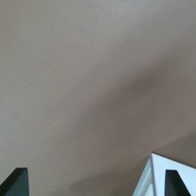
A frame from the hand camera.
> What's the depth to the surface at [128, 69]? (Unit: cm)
Somewhere near 44.9 cm.
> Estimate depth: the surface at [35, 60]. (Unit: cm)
I'd say 47.3 cm.
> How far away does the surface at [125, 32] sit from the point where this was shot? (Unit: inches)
It's 16.8 in away.
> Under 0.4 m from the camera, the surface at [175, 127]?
Nope.
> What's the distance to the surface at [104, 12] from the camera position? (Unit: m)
Approximately 0.421 m.
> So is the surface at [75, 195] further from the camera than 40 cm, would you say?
Yep.
